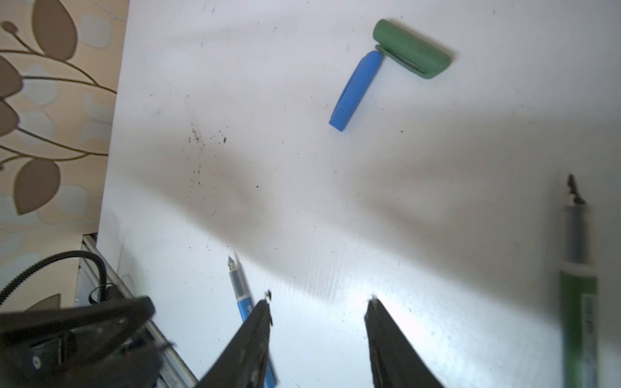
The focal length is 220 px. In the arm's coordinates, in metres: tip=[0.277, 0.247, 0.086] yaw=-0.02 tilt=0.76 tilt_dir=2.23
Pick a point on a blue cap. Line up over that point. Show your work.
Blue cap: pixel (365, 71)
Going straight down, the gripper lands at: (369, 270)
Gap right in the image: about 0.005 m
Gap up in the image: about 0.137 m
Image right, in the arm's axes = (cos(yaw), sin(yaw)) = (cos(-0.02), sin(-0.02)) = (1.000, -0.020)
Image up, in the arm's axes = (-sin(yaw), cos(yaw)) = (0.020, 1.000)
Move = gap right * image right + gap up * image up = 0.005 * (1.000, -0.020) + 0.137 * (0.020, 1.000) = (0.008, 0.137) m
Target = tip + move = (0.277, 0.247) + (0.008, 0.137) = (0.285, 0.384) m
Length of the move = sqrt(0.008^2 + 0.137^2) = 0.137 m
Lined up before the move (within 0.02 m)? 0.137 >= 0.02, so no
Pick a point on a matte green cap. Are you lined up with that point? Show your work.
Matte green cap: pixel (415, 54)
Going straight down, the gripper lands at: (369, 270)
Gap right in the image: about 0.039 m
Gap up in the image: about 0.137 m
Image right, in the arm's axes = (cos(yaw), sin(yaw)) = (cos(-0.02), sin(-0.02)) = (1.000, -0.020)
Image up, in the arm's axes = (-sin(yaw), cos(yaw)) = (0.020, 1.000)
Move = gap right * image right + gap up * image up = 0.039 * (1.000, -0.020) + 0.137 * (0.020, 1.000) = (0.042, 0.136) m
Target = tip + move = (0.277, 0.247) + (0.042, 0.136) = (0.319, 0.383) m
Length of the move = sqrt(0.042^2 + 0.136^2) = 0.142 m
Lined up (within 0.02 m)? 0.142 >= 0.02, so no
